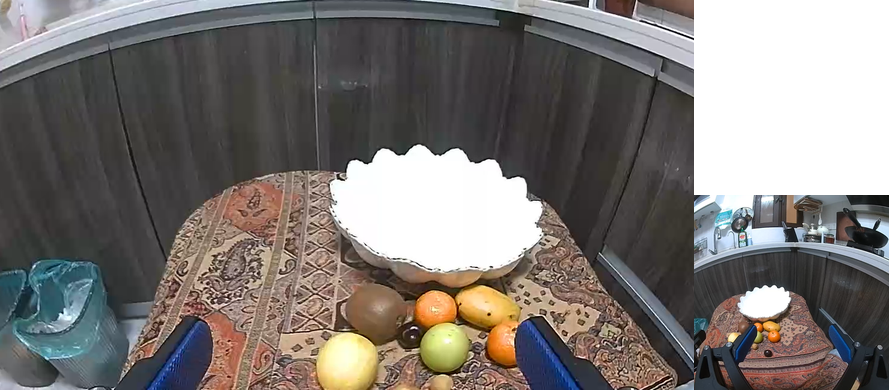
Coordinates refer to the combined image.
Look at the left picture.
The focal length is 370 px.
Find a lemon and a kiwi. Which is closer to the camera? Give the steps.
Lemon: at (347, 366), depth ≈ 29.2 cm
Kiwi: at (375, 314), depth ≈ 35.1 cm
Depths: 29.2 < 35.1
Closer to the camera: lemon
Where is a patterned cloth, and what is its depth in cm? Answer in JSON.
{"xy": [260, 263], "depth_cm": 45.9}
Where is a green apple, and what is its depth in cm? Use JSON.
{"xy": [444, 347], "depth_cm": 32.1}
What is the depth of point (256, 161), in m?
0.738
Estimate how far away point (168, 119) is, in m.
0.634
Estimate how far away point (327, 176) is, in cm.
64.3
